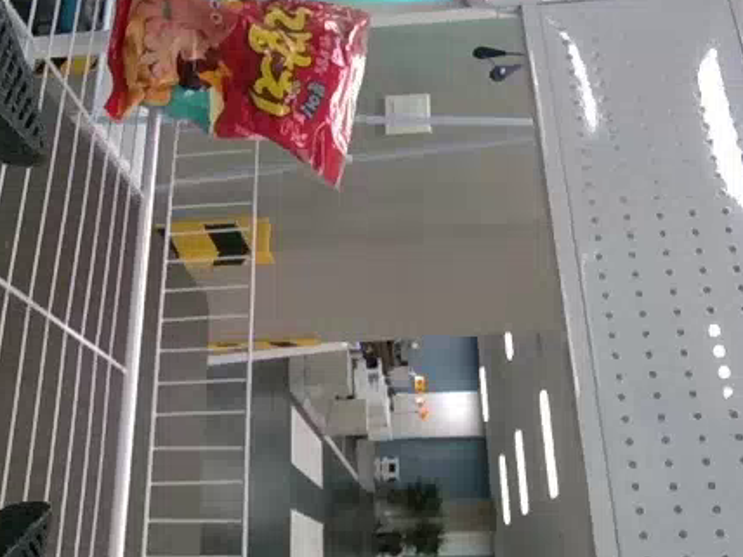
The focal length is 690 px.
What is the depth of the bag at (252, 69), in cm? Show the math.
Actual size ≈ 20.3 cm
Edges: (114, 27), (356, 101)
Size in pixels = sqrt((356 - 114)^2 + (101 - 27)^2) = 253 px
Distance = focal length * actual size / size in pixels = 690 * 20.3 / 253 = 55.4 cm
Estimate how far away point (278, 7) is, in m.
0.576
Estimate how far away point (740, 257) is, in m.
0.518
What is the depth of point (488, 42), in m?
1.855
